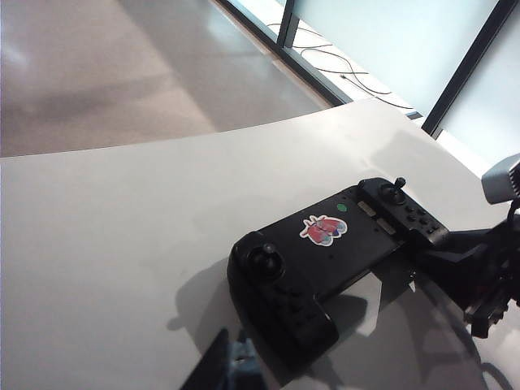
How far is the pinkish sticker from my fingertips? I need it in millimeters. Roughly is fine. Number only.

253

